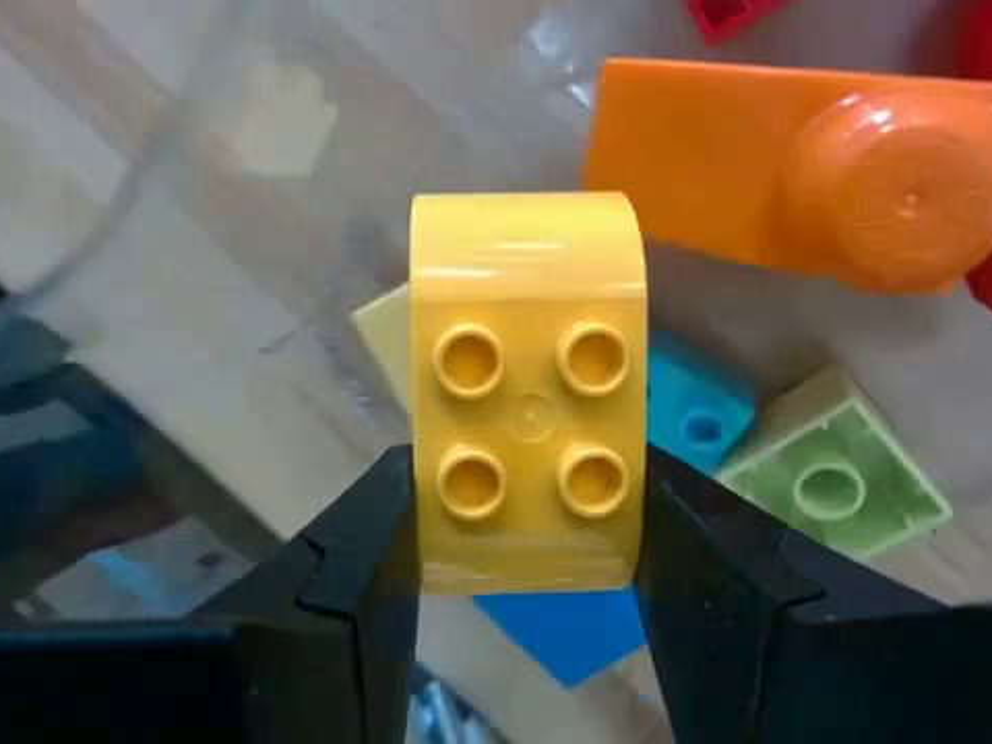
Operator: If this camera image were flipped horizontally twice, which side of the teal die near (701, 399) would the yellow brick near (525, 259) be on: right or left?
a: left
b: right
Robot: a
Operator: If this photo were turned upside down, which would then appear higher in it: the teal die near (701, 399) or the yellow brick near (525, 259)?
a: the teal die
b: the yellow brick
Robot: a
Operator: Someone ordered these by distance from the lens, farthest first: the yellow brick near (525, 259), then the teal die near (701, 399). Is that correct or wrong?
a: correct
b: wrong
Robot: b
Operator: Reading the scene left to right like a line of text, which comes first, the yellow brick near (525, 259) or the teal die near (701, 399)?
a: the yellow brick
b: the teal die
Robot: a
